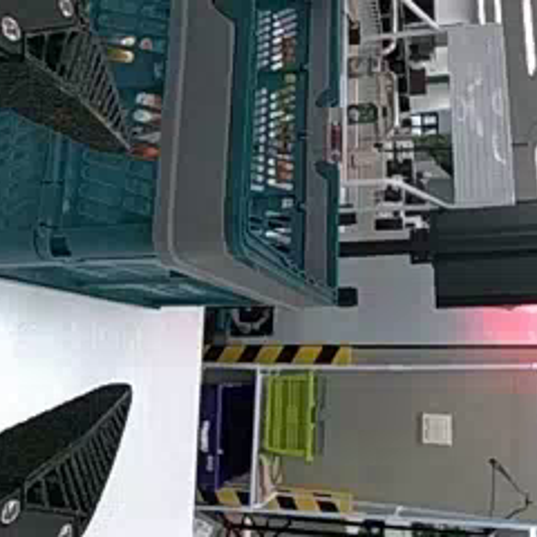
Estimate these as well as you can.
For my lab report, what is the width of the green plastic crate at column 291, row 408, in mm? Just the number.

199

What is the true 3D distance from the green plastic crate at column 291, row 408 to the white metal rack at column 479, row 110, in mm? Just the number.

1316

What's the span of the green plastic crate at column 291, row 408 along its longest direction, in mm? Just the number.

311

